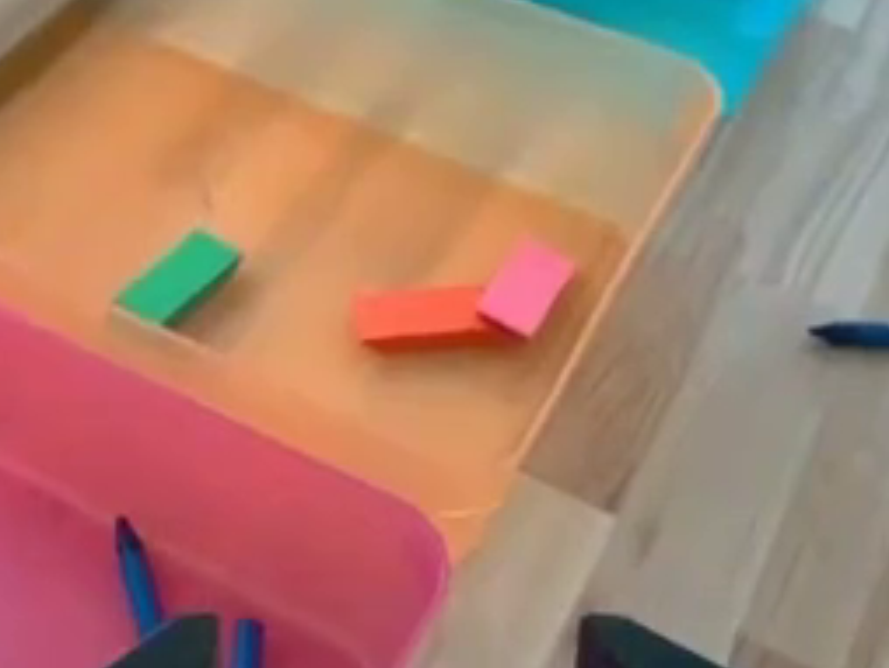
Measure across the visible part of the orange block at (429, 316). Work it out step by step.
Physical size ≈ 4.0 cm
Opposite edges: (354, 321), (477, 314)
Apparent size = √((477 − 354)² + (321 − 314)²) = 123 px
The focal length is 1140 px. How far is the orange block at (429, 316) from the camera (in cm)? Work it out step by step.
Depth = focal length × physical size / apparent size = 1140 × 4.0 / 123 = 37.1 cm
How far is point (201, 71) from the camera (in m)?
0.44
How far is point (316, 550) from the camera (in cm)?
29.0
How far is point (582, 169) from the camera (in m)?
0.41
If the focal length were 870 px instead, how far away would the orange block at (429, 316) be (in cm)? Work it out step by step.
Depth = focal length × physical size / apparent size = 870 × 4.0 / 123 = 28.3 cm
